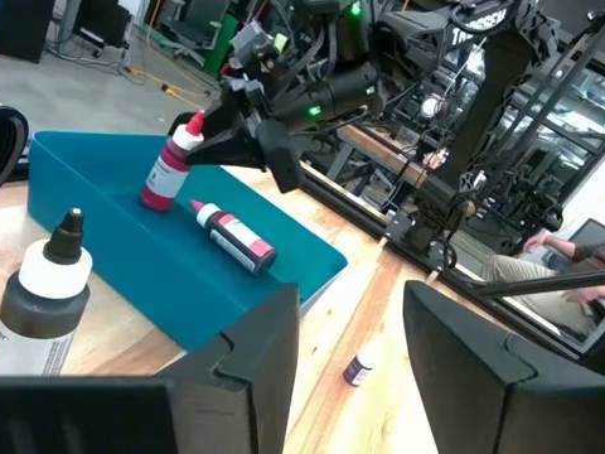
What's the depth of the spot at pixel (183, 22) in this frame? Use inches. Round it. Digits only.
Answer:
178
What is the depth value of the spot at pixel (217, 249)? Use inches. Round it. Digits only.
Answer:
18
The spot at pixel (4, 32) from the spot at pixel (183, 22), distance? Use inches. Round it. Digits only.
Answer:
83
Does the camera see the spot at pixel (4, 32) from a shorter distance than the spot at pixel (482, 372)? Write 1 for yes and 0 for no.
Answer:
0
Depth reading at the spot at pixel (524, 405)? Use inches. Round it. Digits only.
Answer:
2
